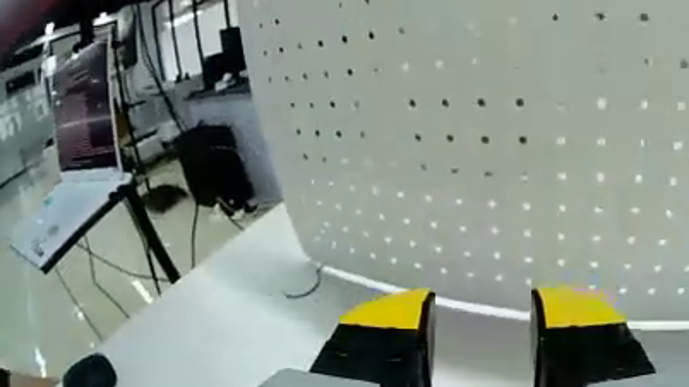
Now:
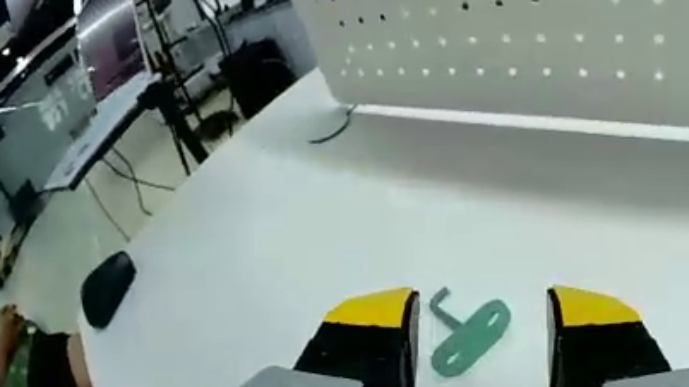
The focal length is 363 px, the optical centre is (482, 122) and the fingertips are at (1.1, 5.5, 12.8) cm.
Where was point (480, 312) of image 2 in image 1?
out of view
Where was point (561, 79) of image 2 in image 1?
[509, 263]
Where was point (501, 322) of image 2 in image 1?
out of view
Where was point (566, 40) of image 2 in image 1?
[516, 226]
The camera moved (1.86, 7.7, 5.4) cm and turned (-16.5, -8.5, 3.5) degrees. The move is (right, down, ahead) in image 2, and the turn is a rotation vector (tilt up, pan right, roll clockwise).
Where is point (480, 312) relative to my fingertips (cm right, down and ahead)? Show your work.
Same point in image 1: out of view, so can't triangulate
Depth by eye: about 14.1 cm
Right of the camera: about -0.1 cm
Down from the camera: about 8.2 cm
From the fingertips = (right, down, depth) - fingertips = (-0.1, 8.2, 14.1) - (1.1, 5.5, 12.8) = (-1.2, 2.7, 1.3) cm
Between the fingers? no
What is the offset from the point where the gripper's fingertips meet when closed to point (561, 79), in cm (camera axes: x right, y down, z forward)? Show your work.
Same point in image 1: (509, 263)
Lens distortion: too large to triangulate
Depth by eye: about 24.7 cm
Right of the camera = (x - centre x) * depth / focal length = (561 - 482) * 24.7 / 363 = 5.4 cm
Down from the camera = (y - centre y) * depth / focal length = (79 - 122) * 24.7 / 363 = -2.9 cm
From the fingertips = (right, down, depth) - fingertips = (5.4, -2.9, 24.7) - (1.1, 5.5, 12.8) = (4.3, -8.4, 11.9) cm
Between the fingers? no
